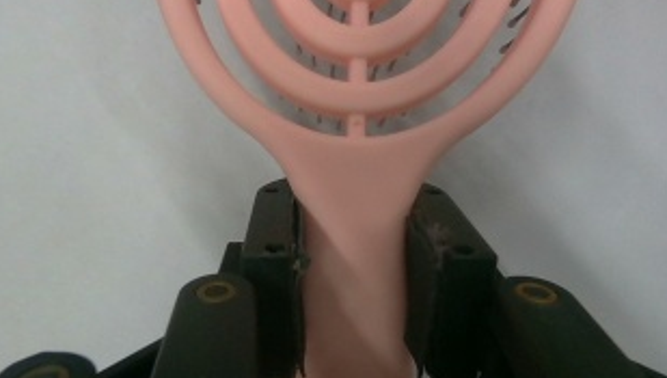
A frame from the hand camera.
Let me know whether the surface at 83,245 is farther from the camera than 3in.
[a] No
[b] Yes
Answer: [b] Yes
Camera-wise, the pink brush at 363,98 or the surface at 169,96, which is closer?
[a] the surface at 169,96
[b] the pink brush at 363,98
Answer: [b] the pink brush at 363,98
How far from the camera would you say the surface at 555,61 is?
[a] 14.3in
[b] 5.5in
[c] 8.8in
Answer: [b] 5.5in
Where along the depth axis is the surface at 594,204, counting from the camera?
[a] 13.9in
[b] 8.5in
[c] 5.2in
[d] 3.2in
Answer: [c] 5.2in
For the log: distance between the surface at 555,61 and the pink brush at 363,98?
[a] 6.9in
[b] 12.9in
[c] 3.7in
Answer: [c] 3.7in
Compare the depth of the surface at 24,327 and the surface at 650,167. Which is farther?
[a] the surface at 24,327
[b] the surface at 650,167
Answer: [b] the surface at 650,167
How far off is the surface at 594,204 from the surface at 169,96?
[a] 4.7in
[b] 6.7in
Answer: [a] 4.7in
